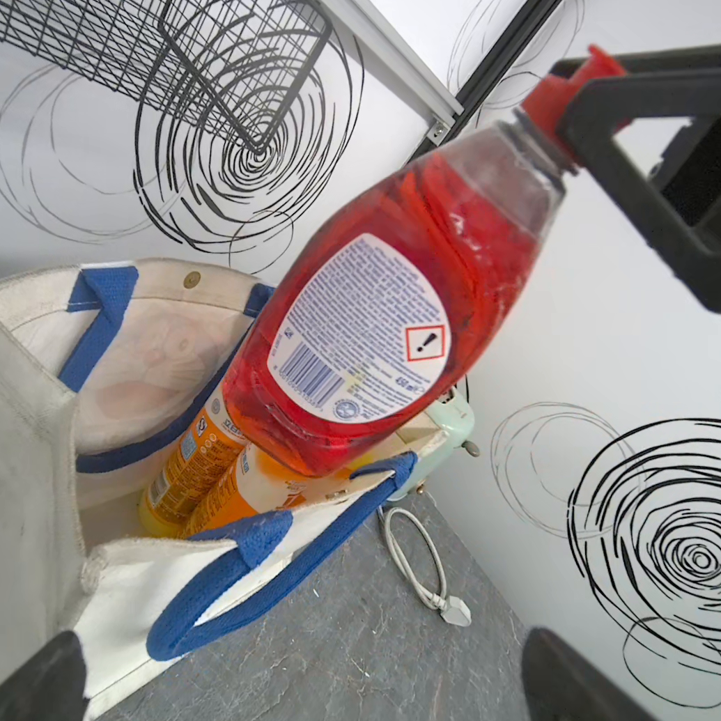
If you widened the canvas to add room next to the blue handle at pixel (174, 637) on the side away from the red bottle at pixel (397, 294), which edge would you extend, right or left?
=> Left.
If you crop this photo from the top edge downward, is the red bottle at pixel (397, 294) the last of the two to be cut away, compared with the blue handle?
=> No.
Suppose each object is pasted where the other one was. Is the blue handle now to the right or left of the red bottle at pixel (397, 294)?
=> Right.
